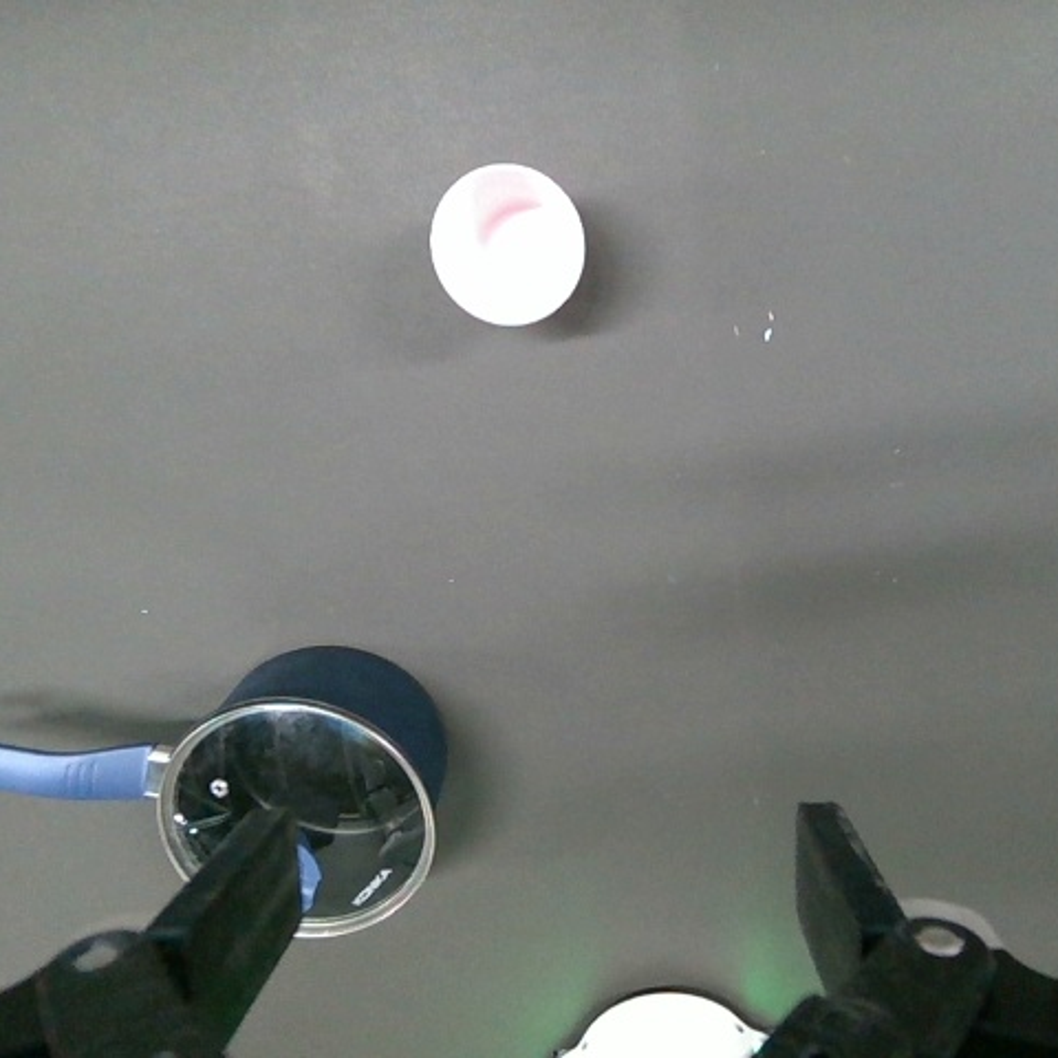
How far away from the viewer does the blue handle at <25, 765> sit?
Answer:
530 millimetres.
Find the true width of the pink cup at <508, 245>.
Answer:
76 millimetres.
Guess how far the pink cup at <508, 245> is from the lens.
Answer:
466 millimetres.
